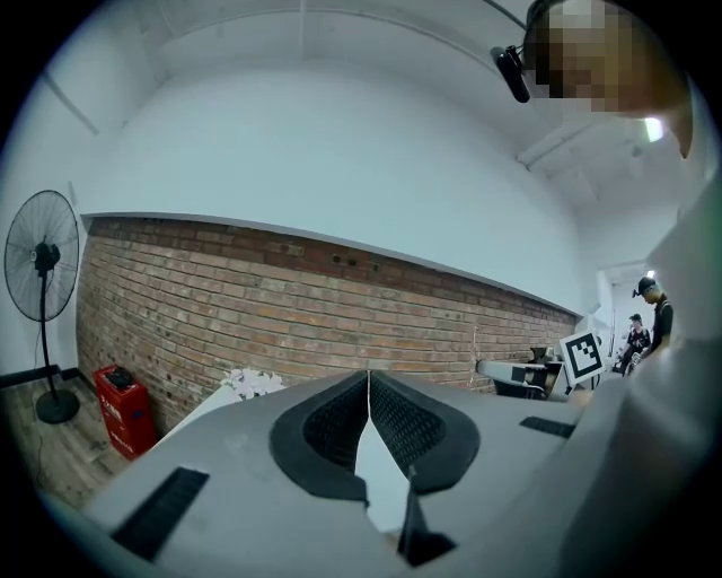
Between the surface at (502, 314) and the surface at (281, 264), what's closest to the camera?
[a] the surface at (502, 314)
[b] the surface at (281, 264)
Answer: [b]
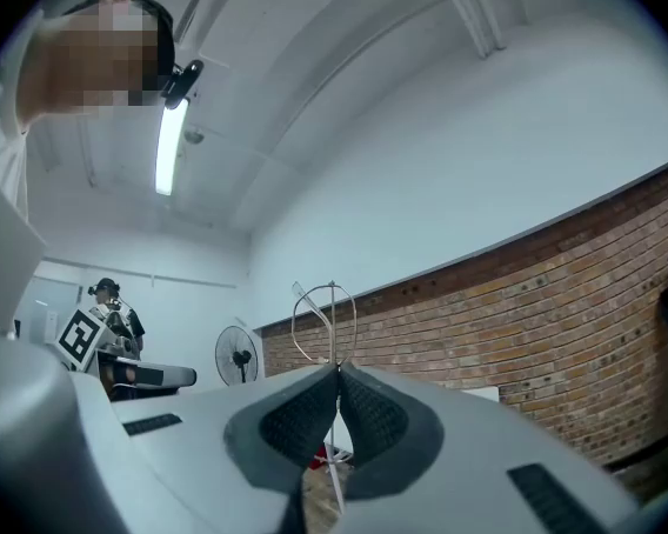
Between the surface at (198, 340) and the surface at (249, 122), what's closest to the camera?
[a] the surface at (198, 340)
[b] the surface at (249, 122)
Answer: [b]
